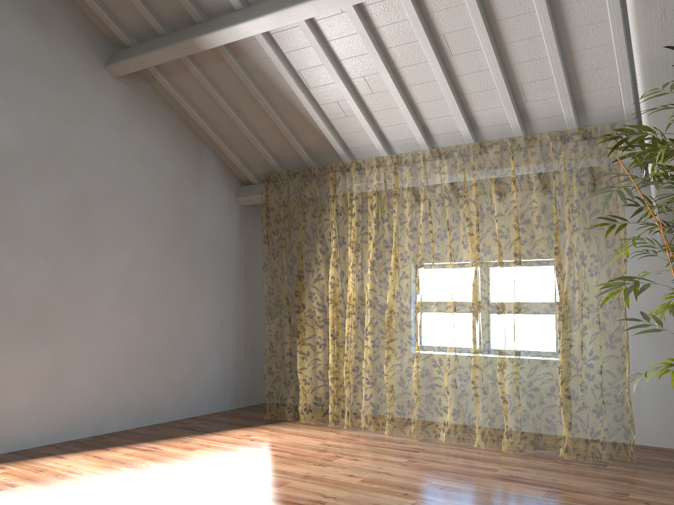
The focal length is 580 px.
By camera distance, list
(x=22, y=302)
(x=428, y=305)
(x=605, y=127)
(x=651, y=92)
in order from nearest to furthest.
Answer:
(x=651, y=92) → (x=22, y=302) → (x=605, y=127) → (x=428, y=305)

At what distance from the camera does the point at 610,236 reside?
11125 millimetres

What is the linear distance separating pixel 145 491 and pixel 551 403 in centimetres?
972

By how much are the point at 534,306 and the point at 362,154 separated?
25.1 ft

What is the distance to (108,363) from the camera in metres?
5.16

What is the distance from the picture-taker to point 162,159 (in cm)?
578

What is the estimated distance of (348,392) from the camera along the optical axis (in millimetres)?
20677

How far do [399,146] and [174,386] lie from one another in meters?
3.23

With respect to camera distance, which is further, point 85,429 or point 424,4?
point 85,429

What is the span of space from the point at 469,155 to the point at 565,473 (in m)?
10.1

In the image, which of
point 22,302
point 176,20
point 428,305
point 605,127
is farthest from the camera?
point 428,305

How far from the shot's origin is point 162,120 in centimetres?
581

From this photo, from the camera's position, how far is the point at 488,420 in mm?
10626

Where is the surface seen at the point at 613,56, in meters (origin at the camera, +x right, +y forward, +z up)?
(1.97, 4.17, 1.40)

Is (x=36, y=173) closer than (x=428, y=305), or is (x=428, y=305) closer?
(x=36, y=173)

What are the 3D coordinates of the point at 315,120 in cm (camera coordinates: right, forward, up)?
(-20, 544, 124)

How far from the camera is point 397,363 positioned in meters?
14.0

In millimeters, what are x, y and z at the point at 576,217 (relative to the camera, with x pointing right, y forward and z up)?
(4629, 11263, 667)

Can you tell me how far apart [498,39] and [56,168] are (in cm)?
364

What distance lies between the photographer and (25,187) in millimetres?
4588

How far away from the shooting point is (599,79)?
14.3 ft

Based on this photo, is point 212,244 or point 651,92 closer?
point 651,92

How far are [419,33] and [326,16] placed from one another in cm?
74
